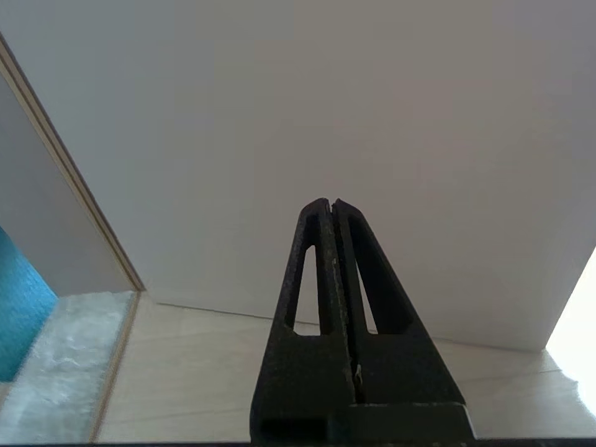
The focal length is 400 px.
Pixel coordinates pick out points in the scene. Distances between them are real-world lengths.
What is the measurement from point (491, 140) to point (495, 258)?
23.5 cm

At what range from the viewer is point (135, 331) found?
3.322ft

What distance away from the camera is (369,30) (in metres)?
0.51

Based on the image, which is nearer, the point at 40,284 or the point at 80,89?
the point at 80,89

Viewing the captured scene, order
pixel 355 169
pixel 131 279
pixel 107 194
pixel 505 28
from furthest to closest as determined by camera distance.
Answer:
pixel 131 279, pixel 107 194, pixel 355 169, pixel 505 28

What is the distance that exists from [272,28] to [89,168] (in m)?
0.49

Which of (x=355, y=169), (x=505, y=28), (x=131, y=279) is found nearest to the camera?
(x=505, y=28)

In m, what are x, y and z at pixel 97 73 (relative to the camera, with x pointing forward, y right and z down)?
(0.650, -0.324, -0.243)

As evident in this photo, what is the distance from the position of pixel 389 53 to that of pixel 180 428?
79.0 centimetres

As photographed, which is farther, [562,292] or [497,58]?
[562,292]

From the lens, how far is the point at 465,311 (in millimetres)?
810

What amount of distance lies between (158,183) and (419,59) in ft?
1.70

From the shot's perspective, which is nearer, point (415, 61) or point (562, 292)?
point (415, 61)

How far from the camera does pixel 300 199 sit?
718 millimetres

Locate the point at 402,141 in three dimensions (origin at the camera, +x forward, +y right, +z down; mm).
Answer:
(600, 155, -121)

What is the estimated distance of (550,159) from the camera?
56.5cm

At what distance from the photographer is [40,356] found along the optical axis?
38.20 inches

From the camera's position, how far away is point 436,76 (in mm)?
529

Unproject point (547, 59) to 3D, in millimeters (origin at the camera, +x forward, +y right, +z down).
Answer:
(486, 300, -197)

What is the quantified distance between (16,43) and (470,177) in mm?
756

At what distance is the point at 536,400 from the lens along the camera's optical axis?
0.78 m

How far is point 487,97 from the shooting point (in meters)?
0.53

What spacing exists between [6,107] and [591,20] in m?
0.93
